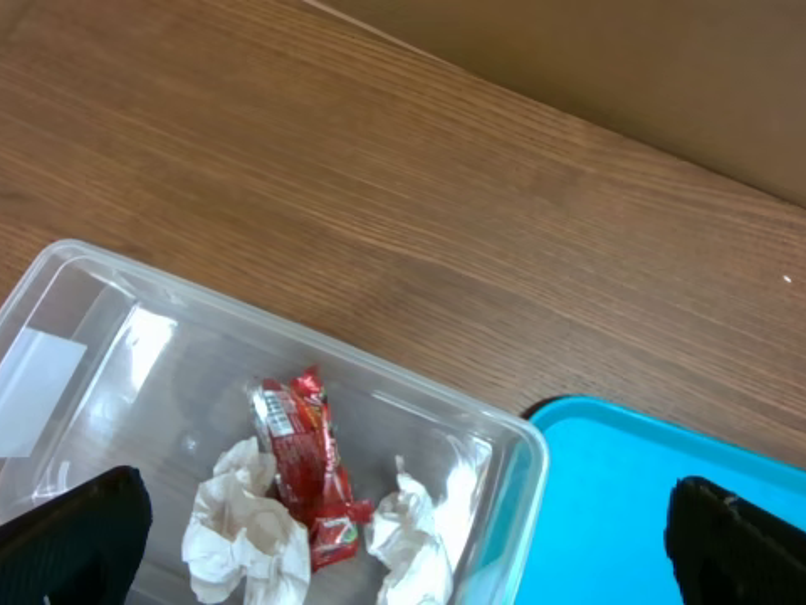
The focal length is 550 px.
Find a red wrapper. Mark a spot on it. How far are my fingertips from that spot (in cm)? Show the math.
Where the fingertips would meet: pixel (404, 497), depth ≈ 9.5 cm
Red wrapper: pixel (294, 420), depth ≈ 36.2 cm
Forward = object depth − fingertip depth = 36.2 − 9.5 = 26.7 cm
Right of the fingertips ≈ -7.6 cm
Down from the fingertips ≈ 4.4 cm
Total distance = √(forward² + right² + down²) = √(26.7² + (-7.6)² + 4.4²) = 28.1 cm
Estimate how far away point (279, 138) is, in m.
0.457
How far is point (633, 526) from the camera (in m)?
0.380
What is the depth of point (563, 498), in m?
0.383
